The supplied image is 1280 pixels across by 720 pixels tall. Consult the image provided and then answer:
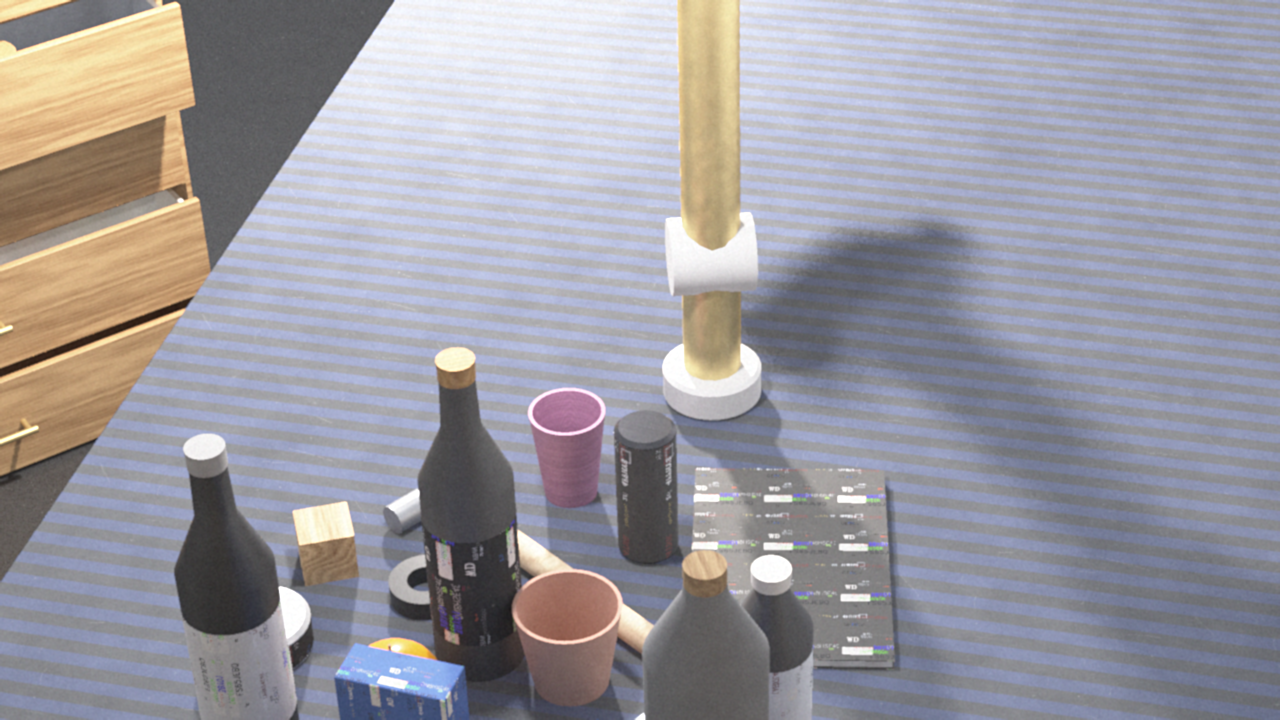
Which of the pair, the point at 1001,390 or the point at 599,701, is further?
the point at 1001,390

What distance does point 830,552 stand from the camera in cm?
206.0

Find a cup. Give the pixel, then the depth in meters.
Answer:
(568, 619), 1.961 meters

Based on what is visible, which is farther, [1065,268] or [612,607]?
[1065,268]

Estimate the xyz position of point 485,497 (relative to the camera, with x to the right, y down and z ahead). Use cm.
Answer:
(-12.0, 10.7, 184.9)

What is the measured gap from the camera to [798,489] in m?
2.131

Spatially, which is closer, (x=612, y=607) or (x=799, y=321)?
(x=612, y=607)

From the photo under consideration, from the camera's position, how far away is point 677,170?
8.505 feet

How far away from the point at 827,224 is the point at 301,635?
2.646ft

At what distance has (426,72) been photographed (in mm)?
2782

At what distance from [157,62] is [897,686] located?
5.759 ft

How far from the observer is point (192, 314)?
2.394 meters

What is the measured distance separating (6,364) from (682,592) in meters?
2.077

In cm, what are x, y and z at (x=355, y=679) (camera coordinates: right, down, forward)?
(-20.5, 23.0, 171.3)

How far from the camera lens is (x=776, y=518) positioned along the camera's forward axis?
2099 millimetres

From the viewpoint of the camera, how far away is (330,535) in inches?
80.26

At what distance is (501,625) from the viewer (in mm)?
1929

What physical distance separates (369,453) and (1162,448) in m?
0.730

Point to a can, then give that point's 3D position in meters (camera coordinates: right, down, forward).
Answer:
(646, 486), at (0.005, 0.107, 2.013)
